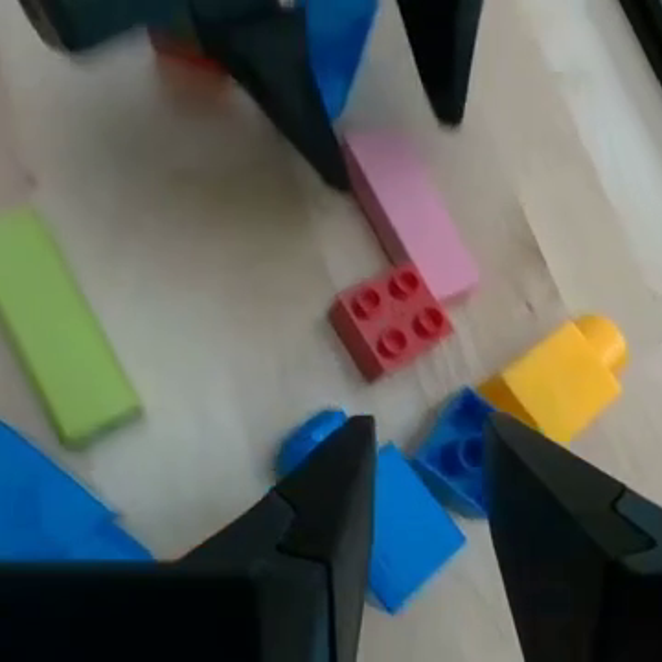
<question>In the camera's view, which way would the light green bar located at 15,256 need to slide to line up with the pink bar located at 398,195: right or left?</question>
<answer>right</answer>
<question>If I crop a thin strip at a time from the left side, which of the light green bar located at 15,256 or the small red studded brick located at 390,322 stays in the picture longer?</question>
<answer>the small red studded brick</answer>
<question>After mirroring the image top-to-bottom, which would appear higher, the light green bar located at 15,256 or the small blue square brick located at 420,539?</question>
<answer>the small blue square brick</answer>
